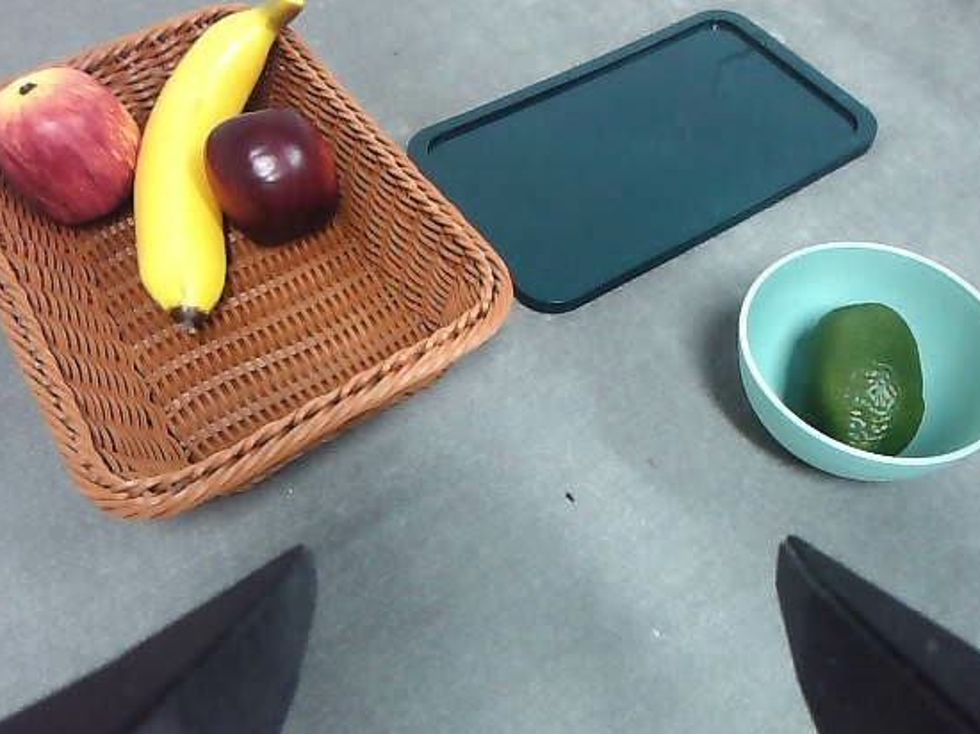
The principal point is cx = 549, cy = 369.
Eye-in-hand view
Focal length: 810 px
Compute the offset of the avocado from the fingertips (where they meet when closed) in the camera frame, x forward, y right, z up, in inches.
[9.4, 5.5, 0.9]
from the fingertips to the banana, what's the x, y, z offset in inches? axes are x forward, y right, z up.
[10.6, -7.0, 3.4]
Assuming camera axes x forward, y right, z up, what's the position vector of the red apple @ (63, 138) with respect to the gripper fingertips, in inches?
[10.9, -9.5, 5.7]
